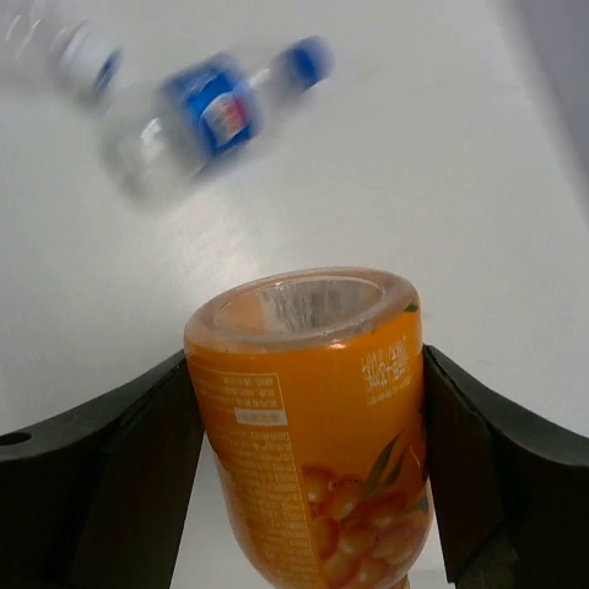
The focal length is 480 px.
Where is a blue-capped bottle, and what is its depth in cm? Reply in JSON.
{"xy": [217, 104], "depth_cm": 30.8}
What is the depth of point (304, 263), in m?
0.376
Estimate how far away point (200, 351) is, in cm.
11.1
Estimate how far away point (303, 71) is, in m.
0.346
